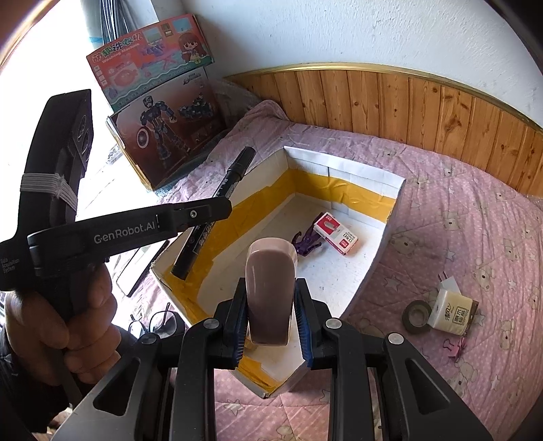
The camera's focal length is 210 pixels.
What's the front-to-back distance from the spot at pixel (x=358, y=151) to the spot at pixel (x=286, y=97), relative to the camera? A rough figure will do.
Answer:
The difference in camera distance, the spot at pixel (x=286, y=97) minus the spot at pixel (x=358, y=151), is 136mm.
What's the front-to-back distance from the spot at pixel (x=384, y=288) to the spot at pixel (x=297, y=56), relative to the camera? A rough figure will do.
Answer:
The difference in camera distance, the spot at pixel (x=297, y=56) minus the spot at pixel (x=384, y=288), is 217mm.
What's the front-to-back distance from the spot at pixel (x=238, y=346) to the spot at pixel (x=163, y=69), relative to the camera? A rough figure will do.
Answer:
The difference in camera distance, the spot at pixel (x=163, y=69) minus the spot at pixel (x=238, y=346), is 448mm.
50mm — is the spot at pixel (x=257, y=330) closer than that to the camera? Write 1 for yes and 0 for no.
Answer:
0
